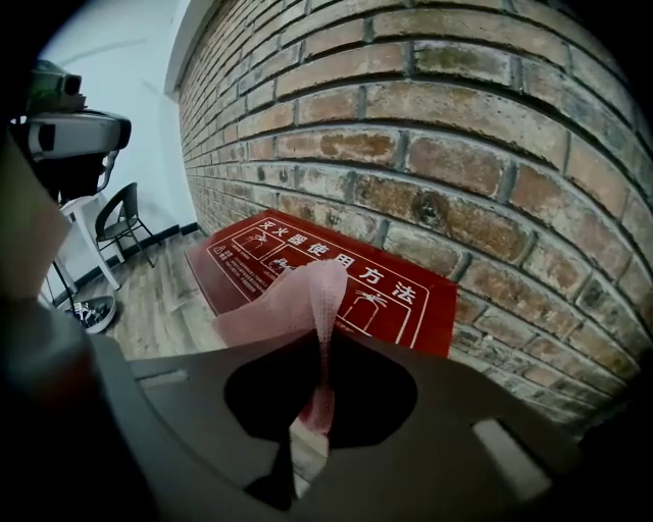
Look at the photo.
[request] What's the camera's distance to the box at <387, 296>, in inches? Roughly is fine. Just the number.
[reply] 6
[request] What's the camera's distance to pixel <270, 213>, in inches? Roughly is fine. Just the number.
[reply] 12
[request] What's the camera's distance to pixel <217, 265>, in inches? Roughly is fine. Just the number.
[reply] 7
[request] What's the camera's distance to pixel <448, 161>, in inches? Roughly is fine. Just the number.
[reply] 5
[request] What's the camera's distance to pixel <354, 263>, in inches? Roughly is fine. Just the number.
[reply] 7
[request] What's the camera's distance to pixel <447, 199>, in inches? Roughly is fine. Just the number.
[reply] 6
